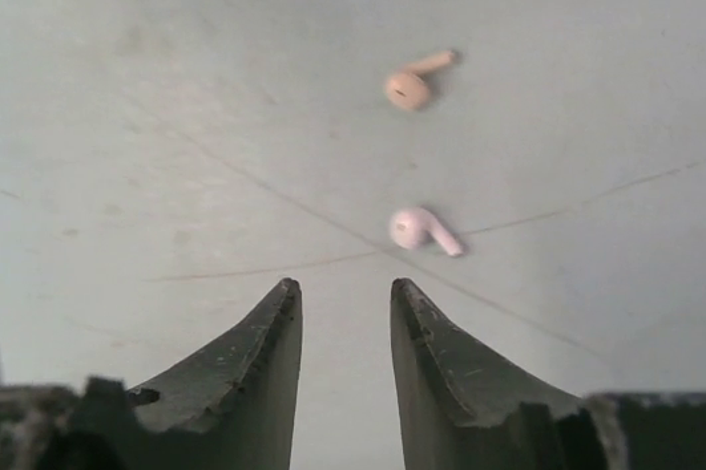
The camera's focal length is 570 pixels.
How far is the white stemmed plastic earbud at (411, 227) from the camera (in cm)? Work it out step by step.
Actual size ≈ 2.8 cm
Edges: (388, 224), (454, 234)
Size in the image = sqrt((454 - 388)^2 + (234 - 224)^2) = 67 px
Depth = focal length * actual size / size in the image = 570 * 2.8 / 67 = 23.8 cm
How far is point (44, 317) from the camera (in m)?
0.284
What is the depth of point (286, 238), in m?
0.258
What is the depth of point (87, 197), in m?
0.275
